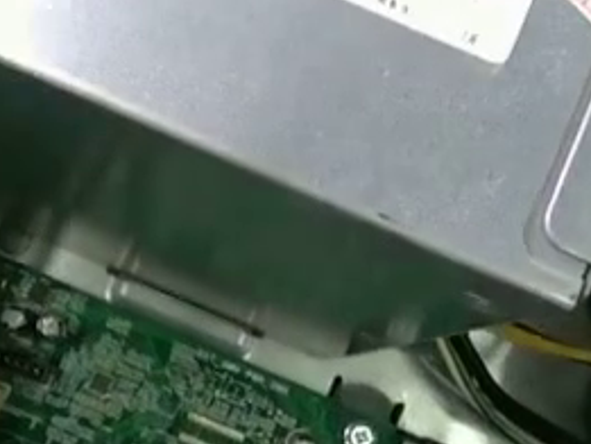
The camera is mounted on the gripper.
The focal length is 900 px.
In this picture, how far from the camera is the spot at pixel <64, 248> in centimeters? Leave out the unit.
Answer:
22.3
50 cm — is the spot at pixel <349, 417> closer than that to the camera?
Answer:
Yes.
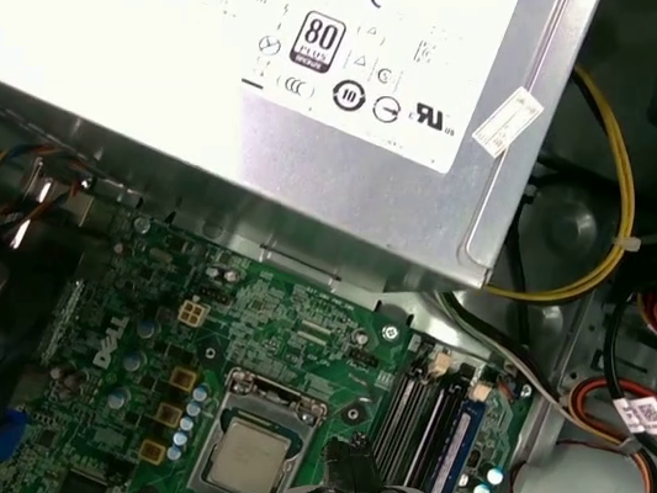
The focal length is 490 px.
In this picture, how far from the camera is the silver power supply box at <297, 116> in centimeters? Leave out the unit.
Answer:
10.0
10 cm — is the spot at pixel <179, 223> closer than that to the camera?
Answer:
No.
